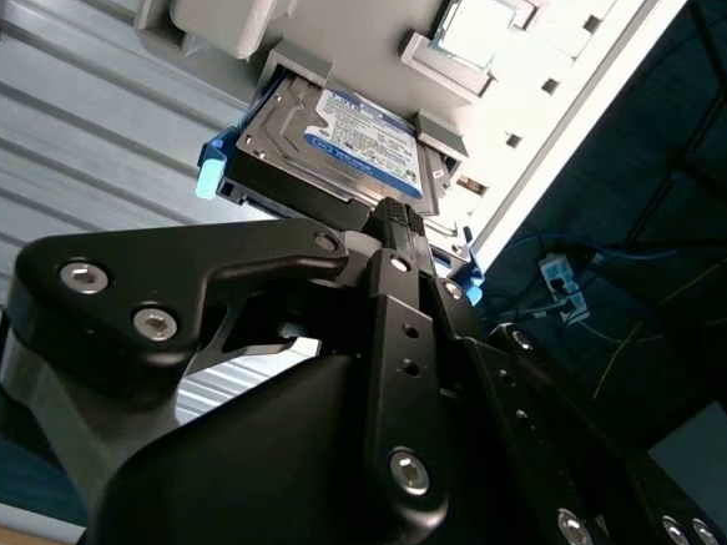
Out of the ribbed metal desk @ [94, 132] and the square chip @ [479, 25], which one is the farther away? Answer in a sentence.
Answer:
My answer is the ribbed metal desk.
Out of the grey holder @ [218, 6] and the disk @ [343, 137], which one is the farther away? Answer in a sentence.
Answer:
My answer is the disk.
Out of the point at [688, 397] and the point at [389, 267], which one is the farther away? Answer in a sentence.
Answer:
My answer is the point at [688, 397].
Out of the point at [572, 515] and the point at [723, 240], which one is the farther away? Answer in a sentence.
Answer:
My answer is the point at [723, 240].
